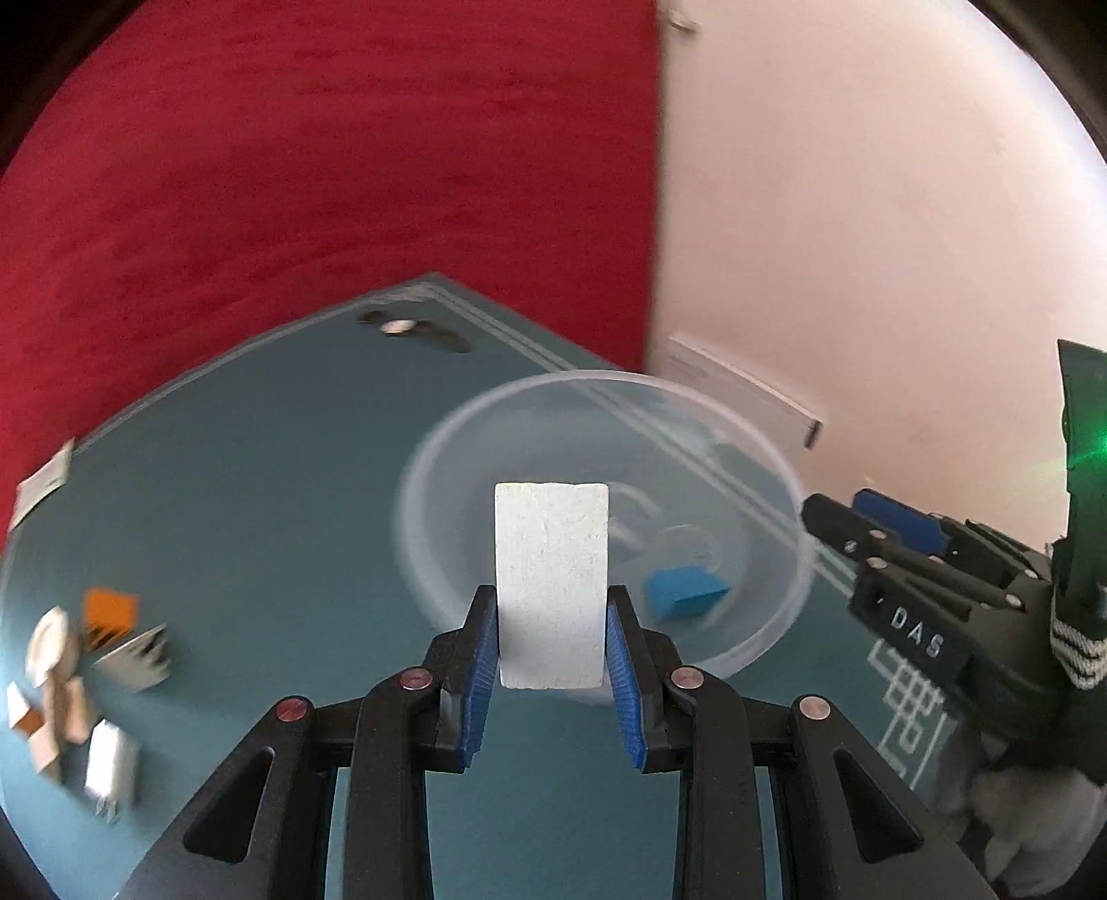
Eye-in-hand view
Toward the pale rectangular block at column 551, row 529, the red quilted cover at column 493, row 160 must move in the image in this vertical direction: down.
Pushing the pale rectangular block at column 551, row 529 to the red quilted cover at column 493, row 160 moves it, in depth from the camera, farther
